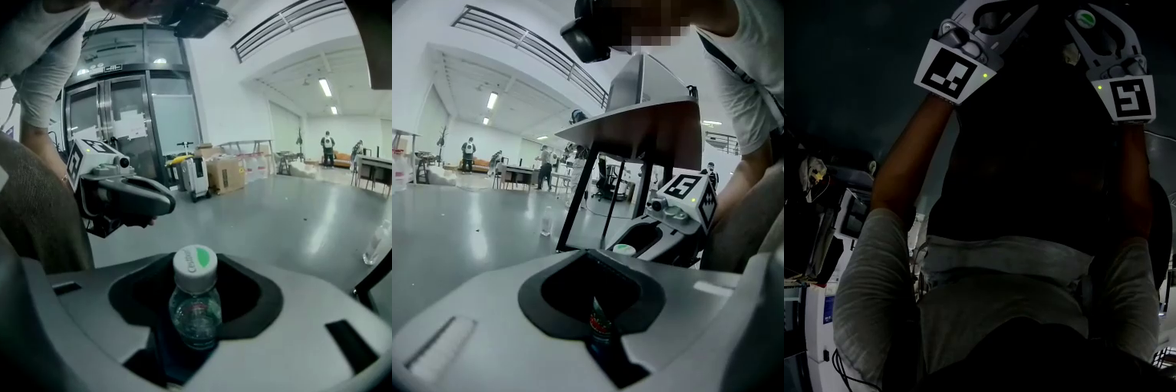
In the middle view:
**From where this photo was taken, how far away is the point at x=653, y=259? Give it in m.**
Around 0.149 m.

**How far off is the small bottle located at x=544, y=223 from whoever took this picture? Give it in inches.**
Depth: 36.5 in.

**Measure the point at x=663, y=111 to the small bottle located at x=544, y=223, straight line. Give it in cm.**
Around 97.9 cm.

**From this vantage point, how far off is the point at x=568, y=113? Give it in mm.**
3461 mm, roughly.

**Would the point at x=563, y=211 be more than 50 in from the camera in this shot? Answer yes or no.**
Yes

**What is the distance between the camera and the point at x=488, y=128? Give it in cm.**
Its depth is about 466.7 cm.

